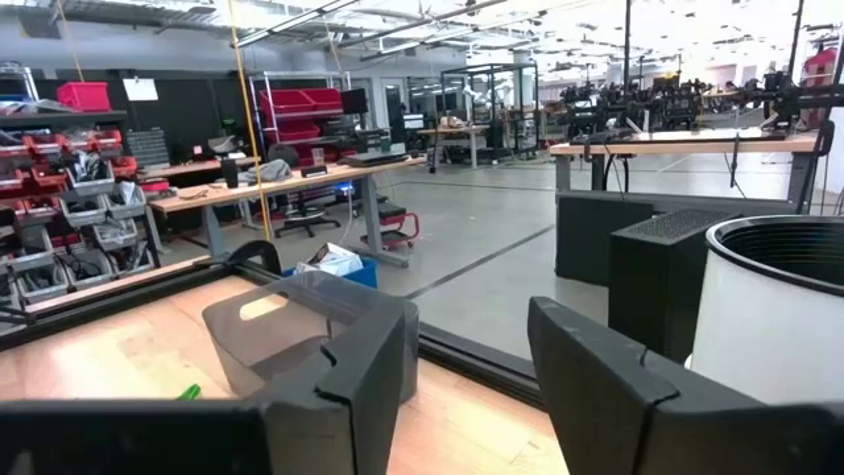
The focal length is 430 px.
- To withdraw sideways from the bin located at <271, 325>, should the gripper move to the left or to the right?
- right
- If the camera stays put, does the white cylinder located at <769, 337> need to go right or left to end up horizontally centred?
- left
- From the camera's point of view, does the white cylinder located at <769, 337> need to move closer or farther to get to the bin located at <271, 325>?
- farther
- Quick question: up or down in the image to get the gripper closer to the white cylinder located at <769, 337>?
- down
